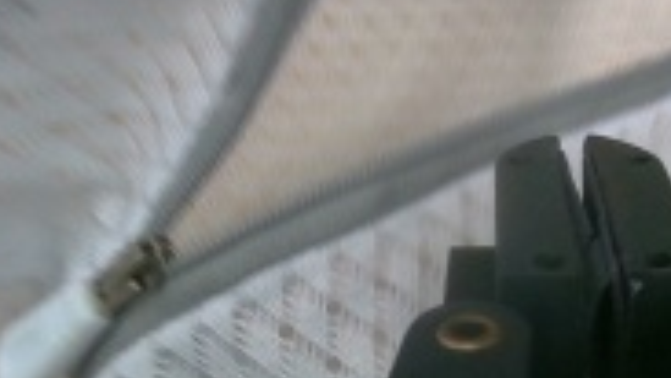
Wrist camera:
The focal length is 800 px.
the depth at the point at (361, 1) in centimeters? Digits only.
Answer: 16.4
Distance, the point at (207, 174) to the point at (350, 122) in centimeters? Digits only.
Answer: 2.8
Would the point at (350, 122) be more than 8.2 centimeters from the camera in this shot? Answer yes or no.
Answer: yes
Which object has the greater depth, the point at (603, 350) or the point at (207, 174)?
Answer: point at (207, 174)
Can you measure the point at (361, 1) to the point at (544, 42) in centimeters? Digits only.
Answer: 4.0
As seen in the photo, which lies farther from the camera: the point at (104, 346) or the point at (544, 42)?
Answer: point at (544, 42)
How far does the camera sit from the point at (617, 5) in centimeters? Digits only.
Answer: 16.6
